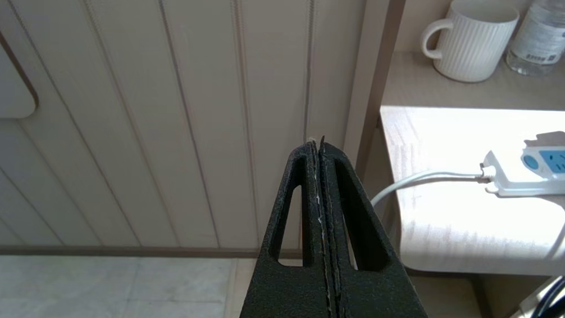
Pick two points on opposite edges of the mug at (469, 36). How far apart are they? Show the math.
Actual size ≈ 10.2 cm
Edge pixels: (436, 21), (503, 52)
Size in pixels = √((503 - 436)² + (52 - 21)²) = 74 px
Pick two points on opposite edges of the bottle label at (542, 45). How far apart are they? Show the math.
Actual size ≈ 5.2 cm
Edge pixels: (538, 63), (547, 25)
Size in pixels = √((547 - 538)² + (63 - 25)²) = 39 px
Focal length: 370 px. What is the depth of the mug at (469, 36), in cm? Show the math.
Depth = focal length · actual size / size in pixels = 370 · 10.2 / 74 = 51.0 cm
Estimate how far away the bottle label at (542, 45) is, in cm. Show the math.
Depth = focal length · actual size / size in pixels = 370 · 5.2 / 39 = 49.3 cm
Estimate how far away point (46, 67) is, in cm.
65.6
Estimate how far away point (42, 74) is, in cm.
66.7
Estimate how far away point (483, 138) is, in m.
0.456
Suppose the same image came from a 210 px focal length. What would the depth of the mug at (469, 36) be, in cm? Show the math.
Depth = focal length · actual size / size in pixels = 210 · 10.2 / 74 = 28.9 cm
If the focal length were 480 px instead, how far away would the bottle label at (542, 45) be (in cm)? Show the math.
Depth = focal length · actual size / size in pixels = 480 · 5.2 / 39 = 64.0 cm
